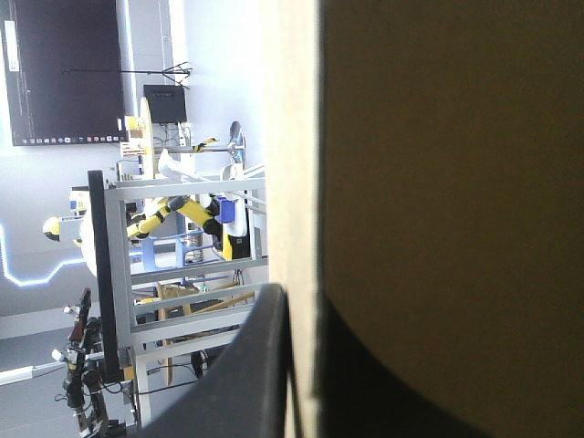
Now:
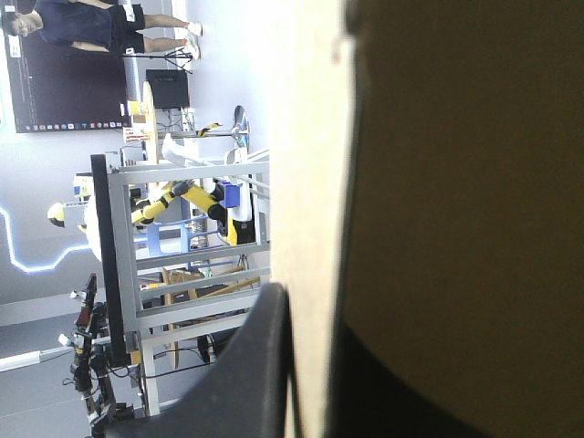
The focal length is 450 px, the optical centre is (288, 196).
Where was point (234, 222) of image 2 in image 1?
[230, 237]
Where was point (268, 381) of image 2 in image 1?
on the gripper
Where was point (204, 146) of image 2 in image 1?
[201, 161]
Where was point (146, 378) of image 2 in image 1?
[139, 394]
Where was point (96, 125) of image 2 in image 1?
[93, 139]
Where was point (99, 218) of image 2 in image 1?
[94, 233]
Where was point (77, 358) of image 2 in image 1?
[69, 373]
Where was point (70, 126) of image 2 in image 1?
[67, 140]
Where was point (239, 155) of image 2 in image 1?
[235, 171]
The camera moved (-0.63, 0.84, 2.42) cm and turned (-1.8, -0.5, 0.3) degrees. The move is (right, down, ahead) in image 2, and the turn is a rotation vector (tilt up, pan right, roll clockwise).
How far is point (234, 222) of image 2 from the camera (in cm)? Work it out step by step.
Same point in image 1: (230, 237)
Lens distortion: small
With the camera's turn undone = (230, 237) rotated by (1.8, 0.5, -0.3) degrees = (234, 223)
Shift in y = 223 - 222 = 1 px, too small to triangulate
Depth by eye ~ 295.9 cm
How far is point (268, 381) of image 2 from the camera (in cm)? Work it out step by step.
Same point in image 1: it moves with the camera, so can't triangulate
Depth by eye ~ 7.3 cm
